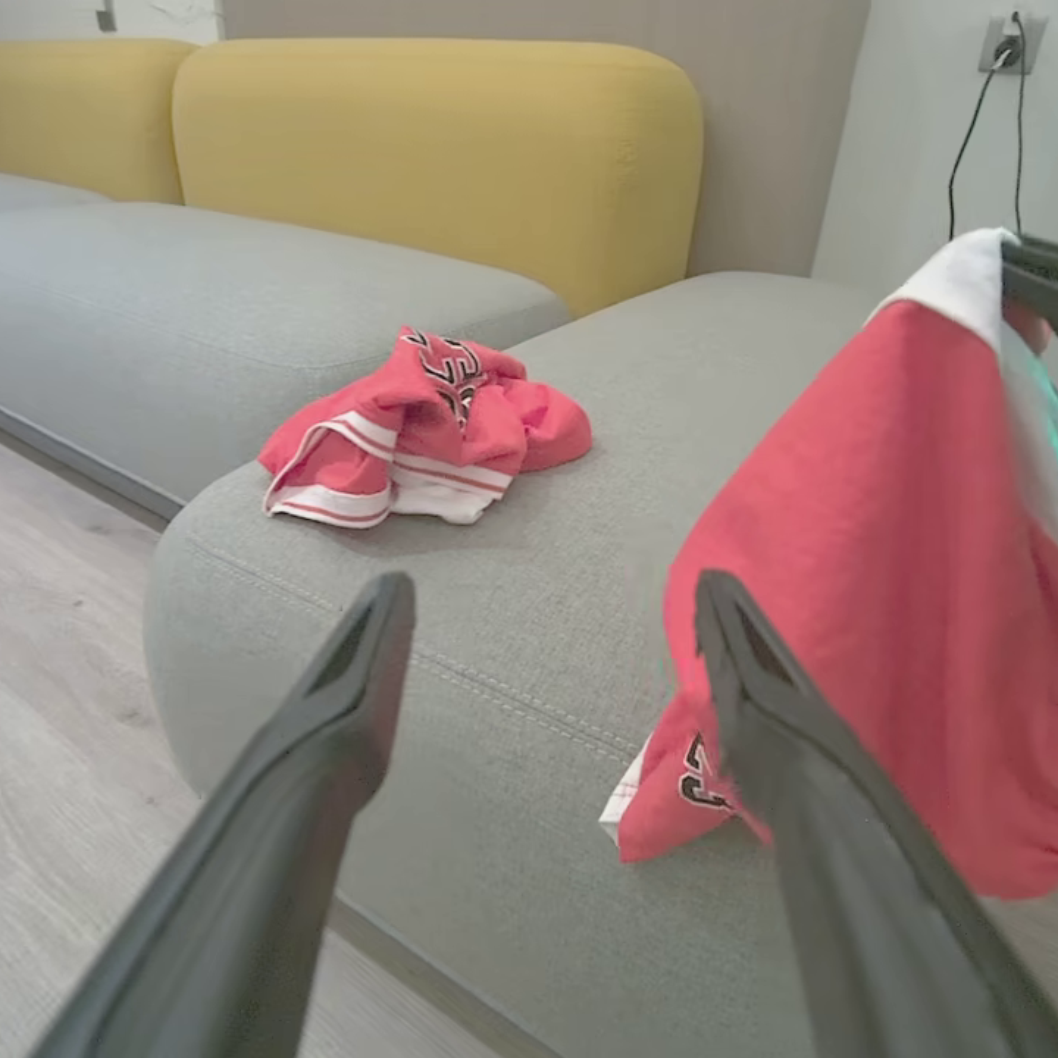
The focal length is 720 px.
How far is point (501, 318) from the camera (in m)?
1.013
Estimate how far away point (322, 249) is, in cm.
114.2
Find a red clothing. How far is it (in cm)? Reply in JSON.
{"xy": [410, 445], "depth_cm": 43.1}
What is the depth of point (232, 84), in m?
1.488
